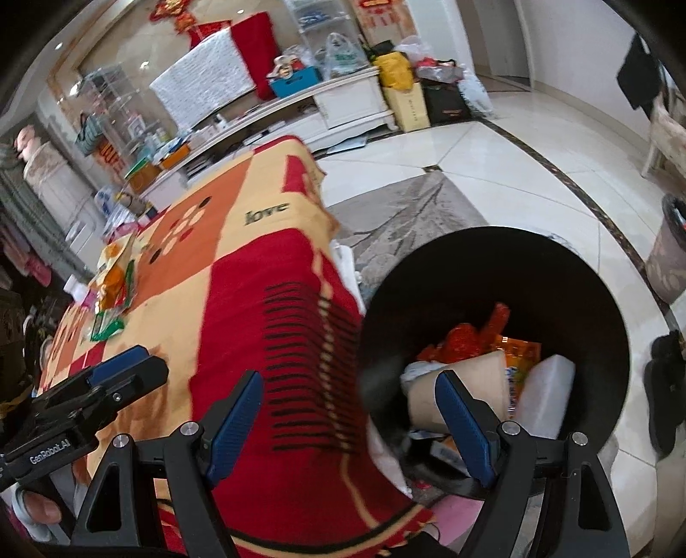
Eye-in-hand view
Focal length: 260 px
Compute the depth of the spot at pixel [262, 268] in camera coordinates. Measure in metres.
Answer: Approximately 0.23 m
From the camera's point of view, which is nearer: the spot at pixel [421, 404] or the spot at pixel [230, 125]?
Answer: The spot at pixel [421, 404]
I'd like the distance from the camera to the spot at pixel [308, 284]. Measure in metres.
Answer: Approximately 0.22 m
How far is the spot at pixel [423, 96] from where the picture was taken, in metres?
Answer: Approximately 1.22 m
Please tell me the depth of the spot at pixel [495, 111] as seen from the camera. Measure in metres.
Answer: Approximately 1.34 m
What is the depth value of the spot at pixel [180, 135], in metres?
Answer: Approximately 1.38 m
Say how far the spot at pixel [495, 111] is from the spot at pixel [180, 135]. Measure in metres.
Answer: Approximately 2.34 m
